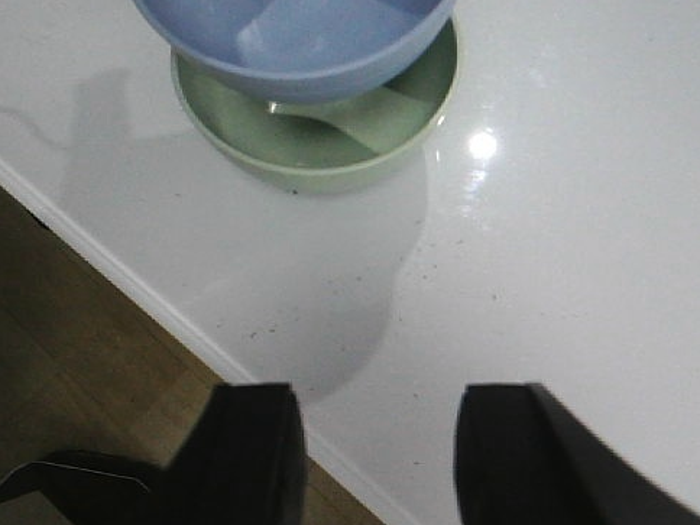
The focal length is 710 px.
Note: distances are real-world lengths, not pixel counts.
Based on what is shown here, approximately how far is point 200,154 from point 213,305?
84 mm

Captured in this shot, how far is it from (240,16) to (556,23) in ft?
0.595

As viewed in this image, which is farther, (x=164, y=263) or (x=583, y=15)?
(x=583, y=15)

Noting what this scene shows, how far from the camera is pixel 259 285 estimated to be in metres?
0.345

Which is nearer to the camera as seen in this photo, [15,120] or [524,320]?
[524,320]

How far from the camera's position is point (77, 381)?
112.0 cm

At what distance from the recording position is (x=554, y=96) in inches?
15.14

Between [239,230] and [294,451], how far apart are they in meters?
0.262

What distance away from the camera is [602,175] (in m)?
0.365

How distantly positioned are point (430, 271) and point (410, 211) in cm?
3.3

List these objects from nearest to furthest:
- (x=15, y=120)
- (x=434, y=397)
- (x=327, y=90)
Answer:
(x=327, y=90), (x=434, y=397), (x=15, y=120)

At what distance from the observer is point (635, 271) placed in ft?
1.132

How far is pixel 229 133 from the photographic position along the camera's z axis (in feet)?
1.113

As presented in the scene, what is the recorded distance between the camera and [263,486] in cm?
8.5

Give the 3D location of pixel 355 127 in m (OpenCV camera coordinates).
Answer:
(0.003, -0.069, 0.361)

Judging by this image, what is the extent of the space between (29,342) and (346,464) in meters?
0.973

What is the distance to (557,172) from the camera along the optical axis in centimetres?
36.6

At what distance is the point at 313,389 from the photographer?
0.326 metres

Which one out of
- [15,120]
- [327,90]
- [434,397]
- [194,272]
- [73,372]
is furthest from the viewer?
[73,372]

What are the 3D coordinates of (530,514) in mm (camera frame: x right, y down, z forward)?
(21, 29, 83)

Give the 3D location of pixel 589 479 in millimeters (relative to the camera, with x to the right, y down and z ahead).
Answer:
(27, 25, 82)

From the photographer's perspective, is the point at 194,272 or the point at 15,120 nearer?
the point at 194,272
